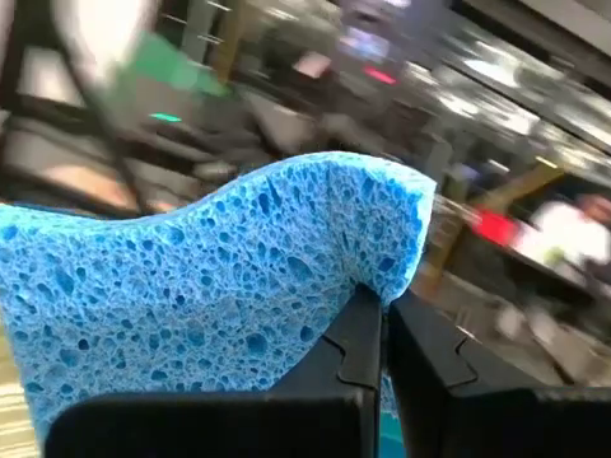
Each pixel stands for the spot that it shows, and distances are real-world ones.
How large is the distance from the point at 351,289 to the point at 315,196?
0.024m

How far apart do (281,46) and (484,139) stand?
5.125ft

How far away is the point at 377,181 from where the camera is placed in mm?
91

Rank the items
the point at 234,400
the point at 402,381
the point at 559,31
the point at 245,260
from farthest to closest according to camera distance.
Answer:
the point at 559,31
the point at 245,260
the point at 402,381
the point at 234,400

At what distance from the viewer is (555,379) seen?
267.3 centimetres

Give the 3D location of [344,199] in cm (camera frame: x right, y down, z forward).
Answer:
(0.9, -0.7, 9.6)

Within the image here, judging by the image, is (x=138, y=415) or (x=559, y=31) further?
(x=559, y=31)

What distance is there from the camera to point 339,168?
0.313ft

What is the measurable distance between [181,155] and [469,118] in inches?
97.43

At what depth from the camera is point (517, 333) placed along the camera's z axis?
2.987 metres

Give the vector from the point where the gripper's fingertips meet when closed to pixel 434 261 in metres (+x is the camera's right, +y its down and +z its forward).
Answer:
(0.789, 0.184, 2.404)

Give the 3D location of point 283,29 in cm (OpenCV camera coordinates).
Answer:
(-13.7, -128.8, 268.1)

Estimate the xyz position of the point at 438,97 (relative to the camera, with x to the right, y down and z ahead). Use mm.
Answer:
(944, -934, 2832)

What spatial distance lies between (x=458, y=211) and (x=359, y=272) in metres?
2.440

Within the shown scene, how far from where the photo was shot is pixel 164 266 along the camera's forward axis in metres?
0.107

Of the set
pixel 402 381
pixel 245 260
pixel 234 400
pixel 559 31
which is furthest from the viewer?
pixel 559 31

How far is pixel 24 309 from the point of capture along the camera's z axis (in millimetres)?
114

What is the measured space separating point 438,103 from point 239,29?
1416 mm

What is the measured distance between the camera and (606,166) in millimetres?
2914

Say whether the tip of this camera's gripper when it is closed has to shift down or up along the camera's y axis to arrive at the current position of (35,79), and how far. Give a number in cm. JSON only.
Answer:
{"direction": "up", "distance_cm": 18.9}

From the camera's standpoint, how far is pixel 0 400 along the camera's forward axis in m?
0.252

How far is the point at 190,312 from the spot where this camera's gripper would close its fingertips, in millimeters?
51

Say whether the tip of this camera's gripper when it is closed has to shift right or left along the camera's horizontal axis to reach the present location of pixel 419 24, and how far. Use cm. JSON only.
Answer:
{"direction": "right", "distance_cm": 74.6}

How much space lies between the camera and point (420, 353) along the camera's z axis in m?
0.068
